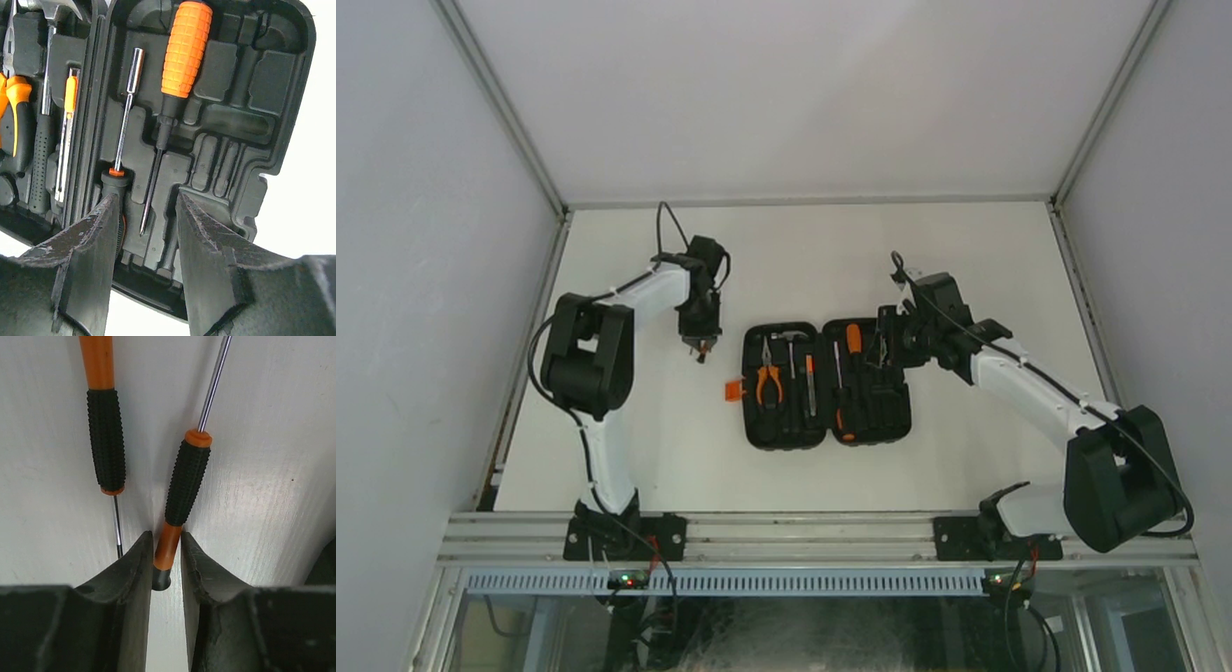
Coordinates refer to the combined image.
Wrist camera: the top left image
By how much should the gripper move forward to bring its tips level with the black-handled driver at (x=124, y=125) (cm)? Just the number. 8.7
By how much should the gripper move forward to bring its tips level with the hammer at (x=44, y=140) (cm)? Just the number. 10.4
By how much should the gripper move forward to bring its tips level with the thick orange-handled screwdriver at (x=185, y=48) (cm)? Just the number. 10.0
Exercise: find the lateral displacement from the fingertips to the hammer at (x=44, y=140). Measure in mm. left: 99
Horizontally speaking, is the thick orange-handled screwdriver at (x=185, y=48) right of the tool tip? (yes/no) Yes
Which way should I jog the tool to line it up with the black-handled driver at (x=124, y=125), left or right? left
